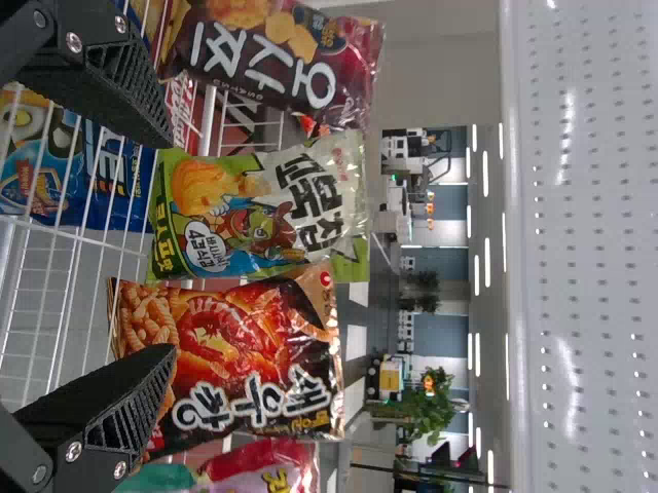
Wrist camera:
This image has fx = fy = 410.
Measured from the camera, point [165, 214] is 380 millimeters away.
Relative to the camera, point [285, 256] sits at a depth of 394 millimeters.
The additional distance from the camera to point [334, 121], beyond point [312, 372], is 84 millimeters.
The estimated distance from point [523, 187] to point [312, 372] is 271 millimeters.
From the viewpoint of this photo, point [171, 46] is 401 millimeters away.
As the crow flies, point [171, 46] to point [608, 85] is 435 millimeters.
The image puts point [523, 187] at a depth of 397 millimeters.
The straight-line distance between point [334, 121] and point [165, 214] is 206 millimeters.
